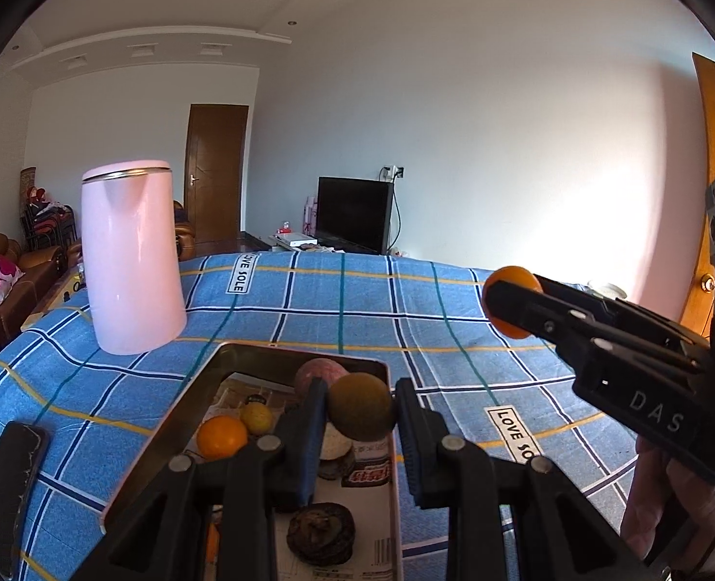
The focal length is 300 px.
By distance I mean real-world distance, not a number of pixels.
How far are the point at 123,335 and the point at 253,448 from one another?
307mm

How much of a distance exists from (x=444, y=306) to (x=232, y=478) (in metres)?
0.428

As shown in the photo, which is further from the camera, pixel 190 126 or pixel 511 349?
pixel 190 126

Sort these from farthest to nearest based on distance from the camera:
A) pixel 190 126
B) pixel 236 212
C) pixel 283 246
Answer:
1. pixel 236 212
2. pixel 190 126
3. pixel 283 246

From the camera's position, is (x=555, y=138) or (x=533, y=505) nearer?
(x=533, y=505)

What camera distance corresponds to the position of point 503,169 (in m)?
1.242

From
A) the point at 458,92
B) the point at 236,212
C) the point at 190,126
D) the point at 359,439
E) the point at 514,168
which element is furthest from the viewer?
the point at 236,212

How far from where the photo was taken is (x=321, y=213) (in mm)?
2192

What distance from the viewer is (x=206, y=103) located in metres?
3.160

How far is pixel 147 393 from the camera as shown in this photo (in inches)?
8.50

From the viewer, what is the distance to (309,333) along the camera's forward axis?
363 mm

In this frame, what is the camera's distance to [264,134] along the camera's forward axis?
336.3 centimetres

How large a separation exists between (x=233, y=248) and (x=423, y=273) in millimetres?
3843

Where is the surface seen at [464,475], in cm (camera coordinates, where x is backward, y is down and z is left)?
(-5.9, 4.5, -2.6)

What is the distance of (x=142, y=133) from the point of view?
2721 mm

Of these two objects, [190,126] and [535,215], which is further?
[190,126]

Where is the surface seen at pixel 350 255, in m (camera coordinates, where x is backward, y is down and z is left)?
(-0.495, -0.059, 0.012)

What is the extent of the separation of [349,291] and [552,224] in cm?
114.9

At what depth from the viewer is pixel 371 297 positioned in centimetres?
44.3

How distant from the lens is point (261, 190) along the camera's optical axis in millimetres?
3591

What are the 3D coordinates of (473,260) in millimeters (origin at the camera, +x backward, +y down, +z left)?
(-1476, -165, -609)

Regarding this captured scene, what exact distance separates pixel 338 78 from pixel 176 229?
2238 mm

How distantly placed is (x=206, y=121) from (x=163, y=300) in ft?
14.138
